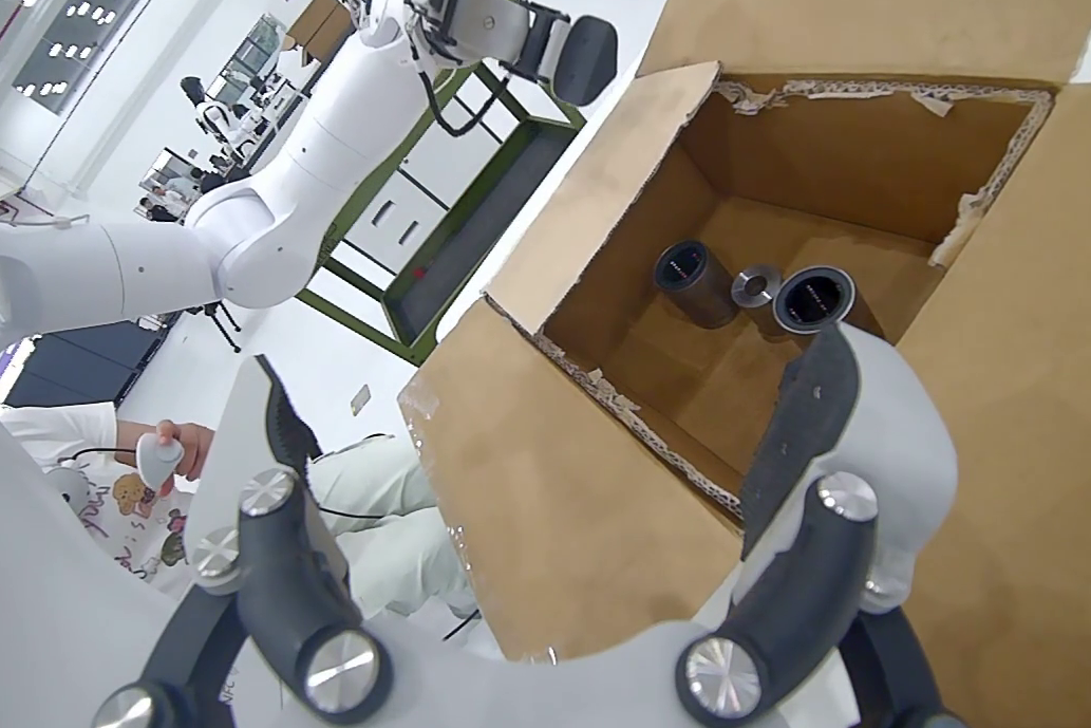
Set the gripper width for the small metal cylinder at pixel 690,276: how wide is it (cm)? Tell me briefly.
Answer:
Just about 5.1 cm.
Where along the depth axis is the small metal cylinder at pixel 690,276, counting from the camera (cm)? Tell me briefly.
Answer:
The camera is 43.6 cm from the small metal cylinder at pixel 690,276.
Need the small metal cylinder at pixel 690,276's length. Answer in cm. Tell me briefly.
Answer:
It's about 8.2 cm long.
